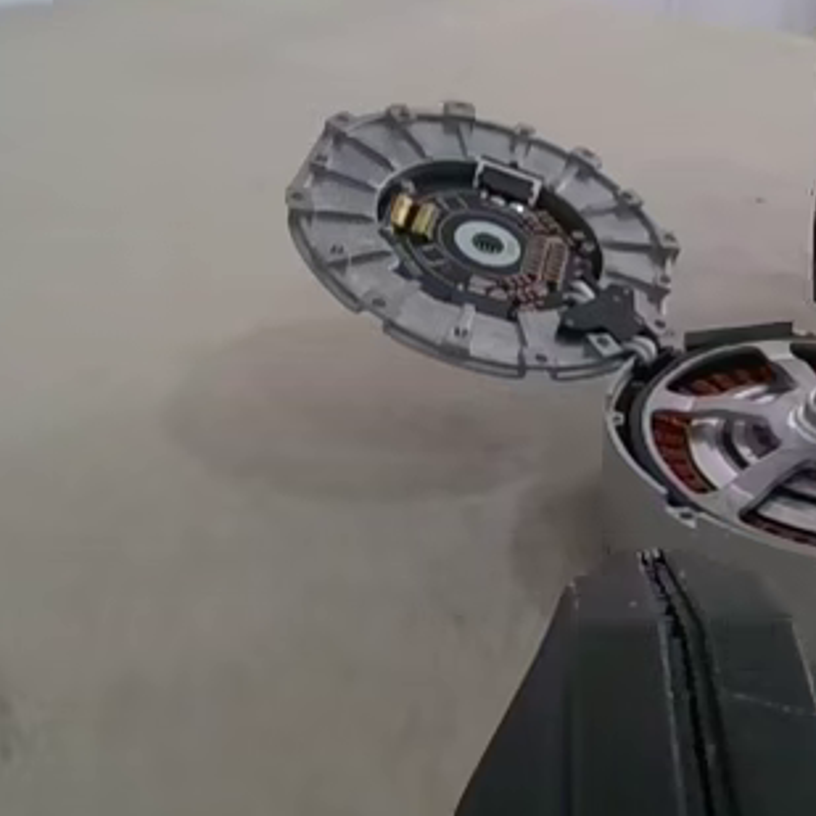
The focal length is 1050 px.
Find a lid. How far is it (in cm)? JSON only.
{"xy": [487, 241], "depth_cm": 22.9}
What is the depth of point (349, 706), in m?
0.171
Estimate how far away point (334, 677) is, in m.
0.177
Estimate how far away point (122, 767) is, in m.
0.158
